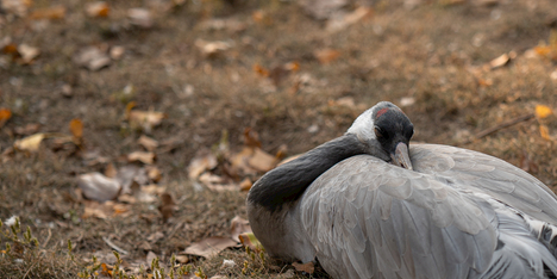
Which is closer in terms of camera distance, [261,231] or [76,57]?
[261,231]

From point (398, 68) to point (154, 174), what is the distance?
9.59ft

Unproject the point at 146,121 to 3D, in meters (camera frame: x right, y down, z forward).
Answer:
(-1.02, -0.14, 12.75)

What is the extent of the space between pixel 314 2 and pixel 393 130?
740 cm

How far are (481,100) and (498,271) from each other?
18.4 feet

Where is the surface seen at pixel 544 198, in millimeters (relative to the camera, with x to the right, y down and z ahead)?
(1344, 297, 8212)

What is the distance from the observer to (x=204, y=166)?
38.7ft

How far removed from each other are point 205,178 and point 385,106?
2.19 meters

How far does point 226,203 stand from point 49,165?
5.31ft

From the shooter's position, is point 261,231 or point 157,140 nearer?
point 261,231

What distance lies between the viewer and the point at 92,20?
15515 millimetres

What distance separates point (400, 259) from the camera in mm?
7512

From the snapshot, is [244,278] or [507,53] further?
[507,53]

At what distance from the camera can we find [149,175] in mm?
11639

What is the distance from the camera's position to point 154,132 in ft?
41.6

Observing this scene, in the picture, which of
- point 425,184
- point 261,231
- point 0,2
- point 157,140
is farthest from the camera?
point 0,2

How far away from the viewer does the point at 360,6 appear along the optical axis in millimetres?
16412

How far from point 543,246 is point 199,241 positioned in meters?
3.27

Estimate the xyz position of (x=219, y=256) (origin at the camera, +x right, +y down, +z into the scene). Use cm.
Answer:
(-35, 69, 957)

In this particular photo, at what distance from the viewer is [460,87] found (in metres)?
12.8

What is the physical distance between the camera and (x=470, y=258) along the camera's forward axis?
7.12 m

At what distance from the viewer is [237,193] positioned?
10881 millimetres

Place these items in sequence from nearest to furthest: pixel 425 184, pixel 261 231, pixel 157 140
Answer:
pixel 425 184 < pixel 261 231 < pixel 157 140
